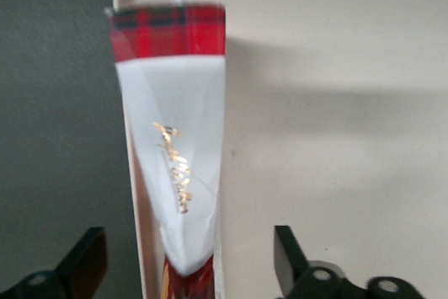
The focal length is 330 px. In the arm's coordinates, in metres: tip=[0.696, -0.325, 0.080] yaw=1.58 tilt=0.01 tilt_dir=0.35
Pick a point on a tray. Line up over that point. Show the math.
Tray: at (352, 134)
Going straight down, the gripper lands at: (186, 232)
Offset right in the image ≈ 0.107 m
Offset up in the image ≈ 0.038 m
Image right, in the arm's axes = (cos(yaw), sin(yaw)) = (cos(1.58), sin(1.58)) = (-0.009, 1.000)
Image up, in the arm's axes = (-sin(yaw), cos(yaw)) = (-1.000, -0.009)
Move = offset right × image right + offset up × image up = 0.107 × (-0.009, 1.000) + 0.038 × (-1.000, -0.009) = (-0.039, 0.107) m
New position = tip + move = (0.696, -0.325) + (-0.039, 0.107) = (0.657, -0.218) m
Length of the move = √((-0.039)² + 0.107²) = 0.114 m
Lined up before the move (within 0.02 m)? 0.114 ≥ 0.02, so no
